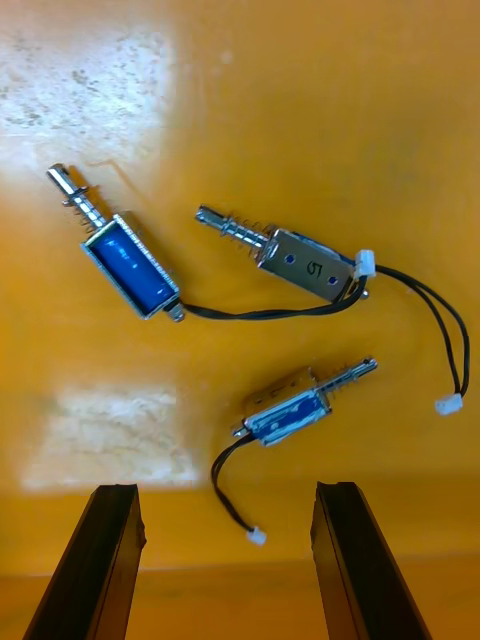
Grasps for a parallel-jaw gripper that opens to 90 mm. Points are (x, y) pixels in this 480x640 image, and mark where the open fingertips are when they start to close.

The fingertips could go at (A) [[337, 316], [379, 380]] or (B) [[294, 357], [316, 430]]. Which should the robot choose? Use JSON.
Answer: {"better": "B", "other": "misses"}

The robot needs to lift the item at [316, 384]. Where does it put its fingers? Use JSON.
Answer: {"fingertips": [[275, 358], [319, 429]]}

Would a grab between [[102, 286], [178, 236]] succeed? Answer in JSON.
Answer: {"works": true}

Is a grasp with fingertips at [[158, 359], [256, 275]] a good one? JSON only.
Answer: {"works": false, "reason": "slips"}

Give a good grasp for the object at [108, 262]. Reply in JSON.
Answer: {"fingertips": [[102, 301], [190, 230]]}

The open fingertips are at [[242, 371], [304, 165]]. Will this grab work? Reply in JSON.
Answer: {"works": true}

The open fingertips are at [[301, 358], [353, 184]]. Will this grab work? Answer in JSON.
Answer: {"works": true}

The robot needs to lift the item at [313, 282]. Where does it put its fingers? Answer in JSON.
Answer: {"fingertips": [[254, 348], [290, 192]]}

